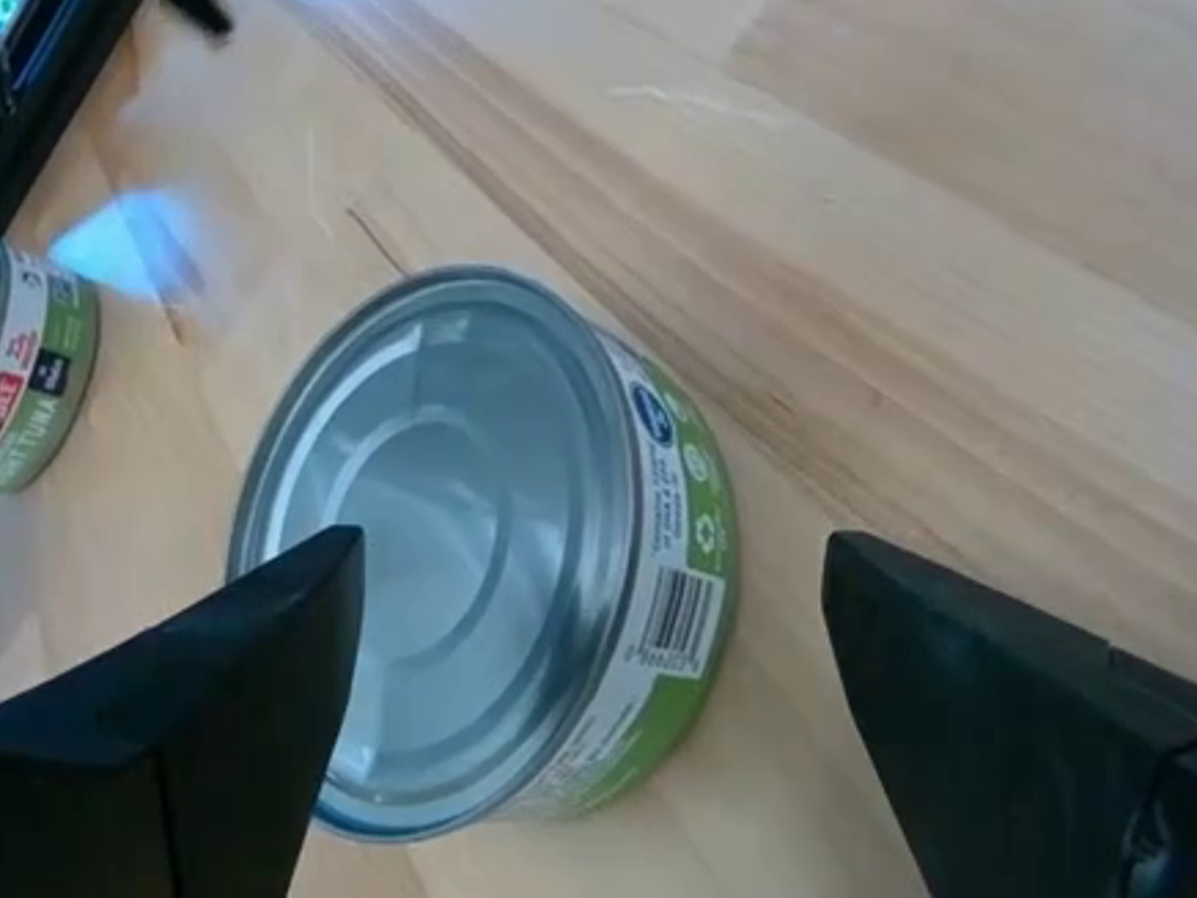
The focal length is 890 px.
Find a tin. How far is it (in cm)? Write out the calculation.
Position in the image: (484, 432)
Opposite edges: (395, 290), (580, 810)
Span in the image = √((580 - 395)² + (810 - 290)²) = 552 px
Physical span ≈ 8.5 cm
Depth = focal length × physical span / span in the image = 890 × 8.5 / 552 = 13.7 cm
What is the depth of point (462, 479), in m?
0.130
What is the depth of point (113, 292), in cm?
30.6
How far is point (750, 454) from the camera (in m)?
0.138
